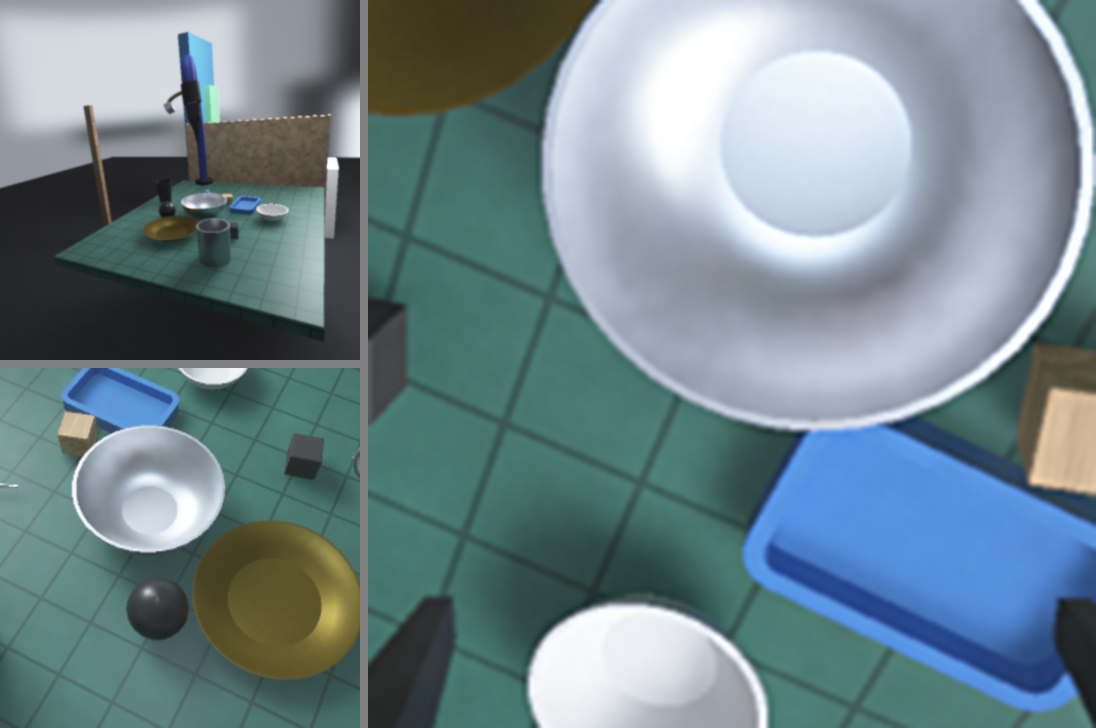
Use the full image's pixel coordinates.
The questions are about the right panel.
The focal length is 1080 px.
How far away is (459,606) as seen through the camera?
0.465 metres

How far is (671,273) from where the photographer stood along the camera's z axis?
14.42 inches

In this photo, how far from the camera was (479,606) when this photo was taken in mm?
464

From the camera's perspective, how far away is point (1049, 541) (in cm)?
41.1

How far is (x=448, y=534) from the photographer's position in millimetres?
450

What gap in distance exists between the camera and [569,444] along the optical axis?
0.424 meters

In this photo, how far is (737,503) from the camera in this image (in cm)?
42.5

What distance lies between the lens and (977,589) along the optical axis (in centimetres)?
42.4
